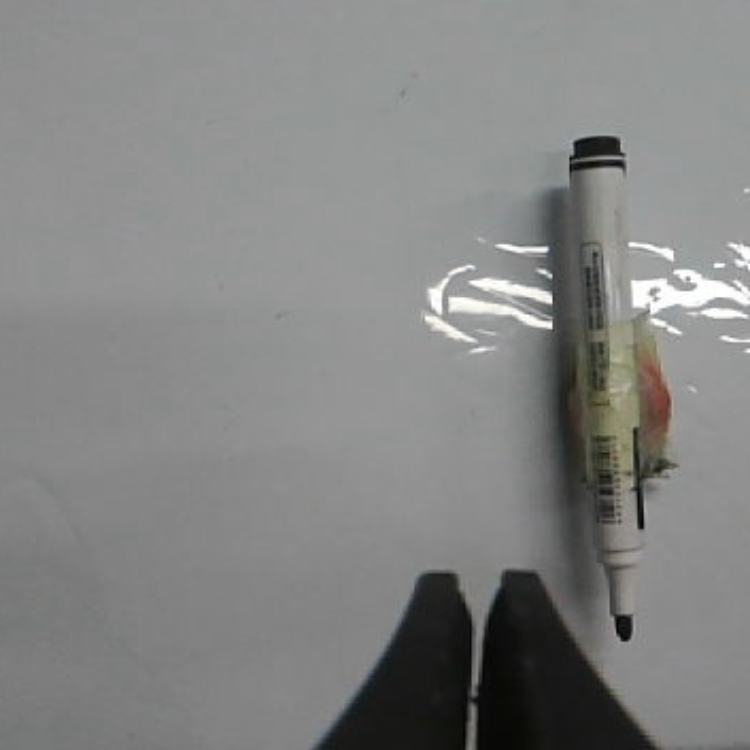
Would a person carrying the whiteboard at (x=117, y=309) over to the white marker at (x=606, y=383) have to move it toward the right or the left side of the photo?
right
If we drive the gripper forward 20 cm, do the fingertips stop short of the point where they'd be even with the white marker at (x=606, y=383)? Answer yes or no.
no
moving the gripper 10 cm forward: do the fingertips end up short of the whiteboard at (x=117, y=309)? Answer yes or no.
yes
